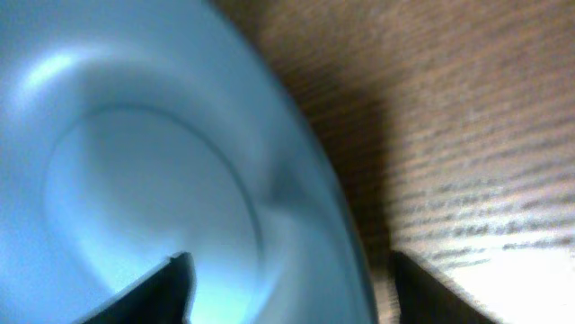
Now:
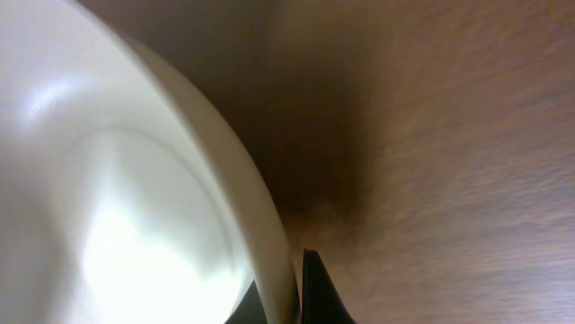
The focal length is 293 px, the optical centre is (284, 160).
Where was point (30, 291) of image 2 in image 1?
out of view
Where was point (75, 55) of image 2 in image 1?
out of view
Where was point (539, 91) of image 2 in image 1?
out of view
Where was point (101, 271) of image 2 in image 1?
out of view
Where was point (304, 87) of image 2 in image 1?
out of view
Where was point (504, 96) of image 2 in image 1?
out of view
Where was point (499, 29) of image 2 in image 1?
out of view
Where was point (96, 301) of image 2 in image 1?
out of view
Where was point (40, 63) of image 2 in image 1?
out of view
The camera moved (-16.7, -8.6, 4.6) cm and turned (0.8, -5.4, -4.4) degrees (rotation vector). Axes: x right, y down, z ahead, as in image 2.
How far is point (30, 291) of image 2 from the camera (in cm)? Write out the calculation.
In image 1: out of view, so can't triangulate
Depth ≈ 16.3 cm
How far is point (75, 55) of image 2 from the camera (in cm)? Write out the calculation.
In image 1: out of view, so can't triangulate
Depth ≈ 12.7 cm
